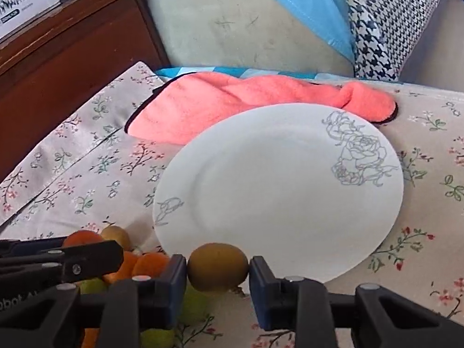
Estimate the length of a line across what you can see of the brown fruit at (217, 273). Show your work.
Physical span ≈ 2.0 cm
Opposite edges: (217, 243), (217, 291)
Span in pixels = 291 − 243 = 48 px
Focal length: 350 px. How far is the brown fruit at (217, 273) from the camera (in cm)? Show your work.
Depth = focal length × physical span / span in pixels = 350 × 2.0 / 48 = 14.6 cm
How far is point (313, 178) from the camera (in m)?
0.276
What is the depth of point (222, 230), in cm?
26.3
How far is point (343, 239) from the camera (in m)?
0.219
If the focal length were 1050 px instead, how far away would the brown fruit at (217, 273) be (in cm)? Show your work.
Depth = focal length × physical span / span in pixels = 1050 × 2.0 / 48 = 43.8 cm
